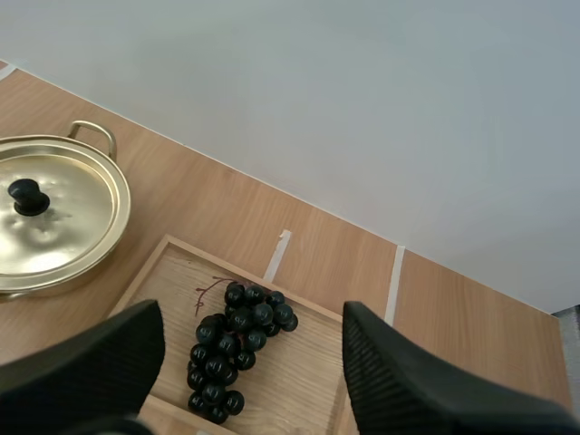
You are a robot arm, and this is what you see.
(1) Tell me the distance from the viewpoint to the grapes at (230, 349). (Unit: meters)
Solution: 0.326
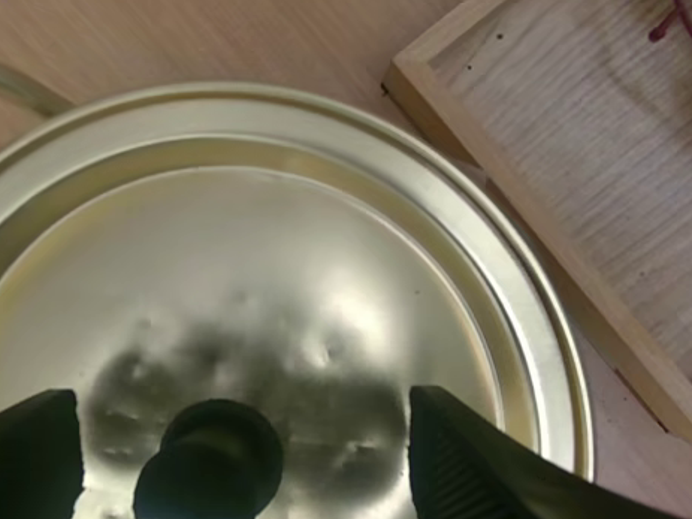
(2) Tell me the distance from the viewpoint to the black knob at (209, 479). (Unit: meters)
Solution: 0.104
